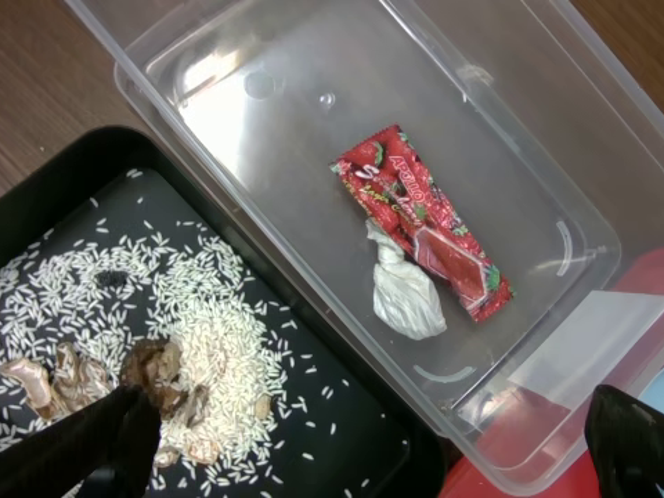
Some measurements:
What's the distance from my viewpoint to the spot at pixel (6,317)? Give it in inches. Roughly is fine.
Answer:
It's roughly 11 inches from the lens.
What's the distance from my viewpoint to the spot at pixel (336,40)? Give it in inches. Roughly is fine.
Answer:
It's roughly 12 inches from the lens.
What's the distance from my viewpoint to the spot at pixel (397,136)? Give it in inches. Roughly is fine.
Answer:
It's roughly 11 inches from the lens.
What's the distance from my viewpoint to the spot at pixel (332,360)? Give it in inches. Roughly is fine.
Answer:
It's roughly 11 inches from the lens.
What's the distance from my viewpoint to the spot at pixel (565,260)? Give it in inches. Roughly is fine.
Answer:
It's roughly 12 inches from the lens.
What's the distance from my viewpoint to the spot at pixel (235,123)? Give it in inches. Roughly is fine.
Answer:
It's roughly 12 inches from the lens.
